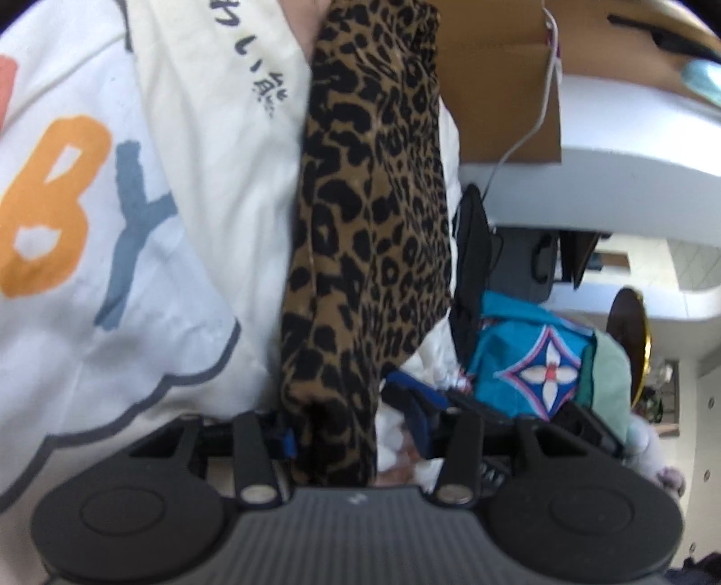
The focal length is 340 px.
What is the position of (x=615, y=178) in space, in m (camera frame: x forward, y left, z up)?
(0.448, -0.477, 0.248)

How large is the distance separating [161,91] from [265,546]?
4.77 inches

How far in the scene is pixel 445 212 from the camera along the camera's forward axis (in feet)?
1.247

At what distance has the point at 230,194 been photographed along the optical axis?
0.381ft

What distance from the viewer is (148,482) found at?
0.055 meters

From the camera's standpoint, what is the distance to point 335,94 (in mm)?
146

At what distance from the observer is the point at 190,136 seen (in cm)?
9.3

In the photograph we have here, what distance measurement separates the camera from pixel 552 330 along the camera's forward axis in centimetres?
61.1

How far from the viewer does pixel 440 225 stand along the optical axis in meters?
0.363

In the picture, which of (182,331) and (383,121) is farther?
(383,121)

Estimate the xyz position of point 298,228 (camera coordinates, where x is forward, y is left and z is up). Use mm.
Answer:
(148, 26, 38)

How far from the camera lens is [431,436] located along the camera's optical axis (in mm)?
89

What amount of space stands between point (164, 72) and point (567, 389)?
72.0 cm

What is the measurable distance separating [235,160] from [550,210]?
640mm

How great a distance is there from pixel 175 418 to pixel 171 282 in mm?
42

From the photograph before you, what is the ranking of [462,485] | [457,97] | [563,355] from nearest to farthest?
[462,485], [457,97], [563,355]

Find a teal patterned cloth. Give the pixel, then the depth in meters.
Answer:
[532,355], 0.603 meters

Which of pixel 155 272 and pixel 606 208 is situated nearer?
pixel 155 272
